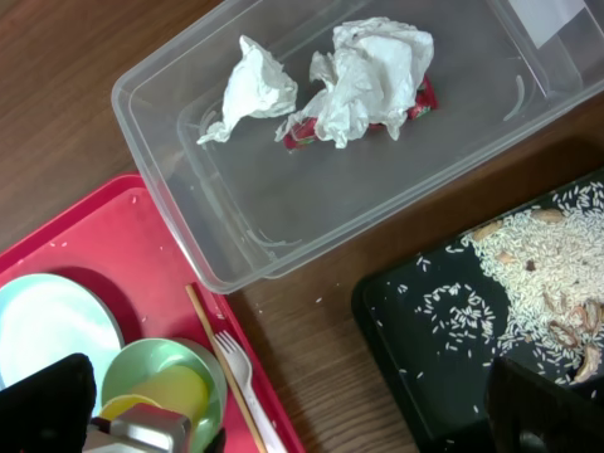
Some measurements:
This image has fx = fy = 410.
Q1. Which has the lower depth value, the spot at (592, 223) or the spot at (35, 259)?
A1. spot at (592, 223)

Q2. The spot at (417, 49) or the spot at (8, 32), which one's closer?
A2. spot at (417, 49)

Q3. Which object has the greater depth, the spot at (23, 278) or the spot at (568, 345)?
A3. spot at (23, 278)

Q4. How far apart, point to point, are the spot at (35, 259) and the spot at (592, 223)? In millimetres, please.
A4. 538

